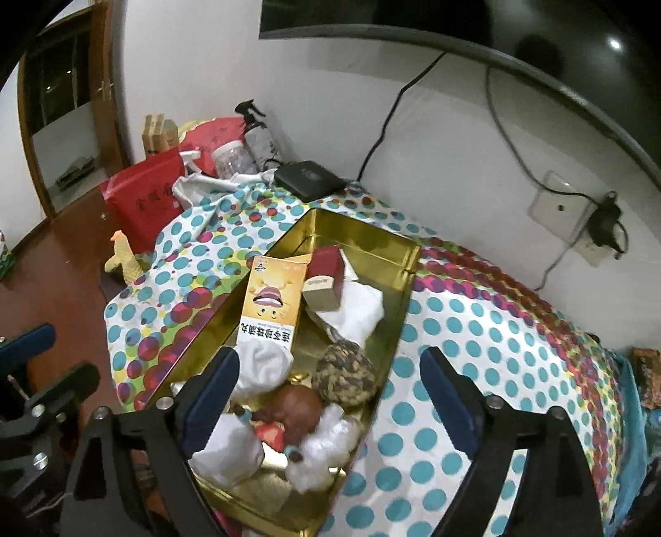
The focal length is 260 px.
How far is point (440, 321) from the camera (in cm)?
29.0
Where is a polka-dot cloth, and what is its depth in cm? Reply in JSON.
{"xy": [503, 338], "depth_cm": 27.8}
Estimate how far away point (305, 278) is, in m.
0.225
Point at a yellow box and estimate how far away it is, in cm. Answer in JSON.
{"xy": [272, 305], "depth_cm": 21.6}
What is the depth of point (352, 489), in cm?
16.0
